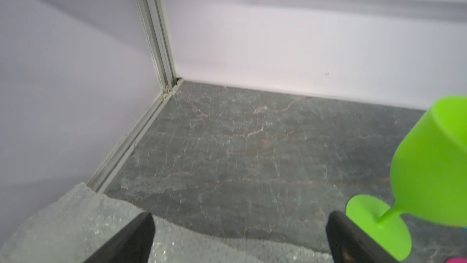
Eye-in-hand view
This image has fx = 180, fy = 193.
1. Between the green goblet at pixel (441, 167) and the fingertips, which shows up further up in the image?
the green goblet at pixel (441, 167)
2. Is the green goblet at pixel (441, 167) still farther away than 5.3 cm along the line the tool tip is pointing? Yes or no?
no
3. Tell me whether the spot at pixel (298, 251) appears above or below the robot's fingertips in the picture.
below
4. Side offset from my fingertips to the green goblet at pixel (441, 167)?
right: 14.8 cm
